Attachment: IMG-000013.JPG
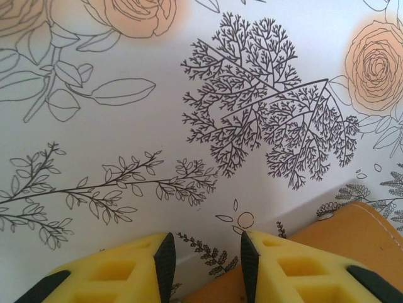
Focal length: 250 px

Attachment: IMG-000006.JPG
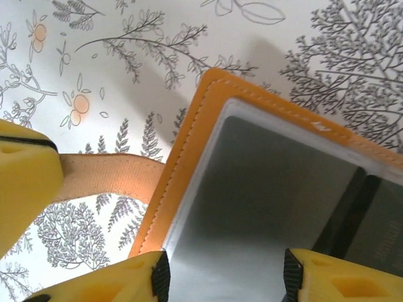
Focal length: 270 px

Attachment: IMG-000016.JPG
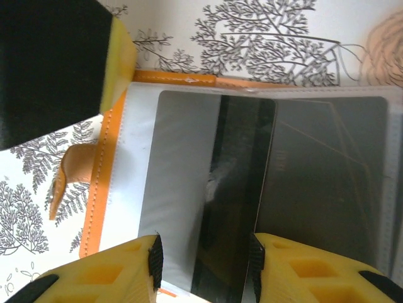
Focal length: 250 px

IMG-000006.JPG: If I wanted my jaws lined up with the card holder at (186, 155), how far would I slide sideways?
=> 0.015m to the left
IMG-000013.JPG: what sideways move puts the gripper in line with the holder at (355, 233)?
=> 0.059m to the right
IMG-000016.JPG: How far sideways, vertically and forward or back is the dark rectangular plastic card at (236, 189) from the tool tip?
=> 0.013m to the right, then 0.014m up, then 0.016m forward
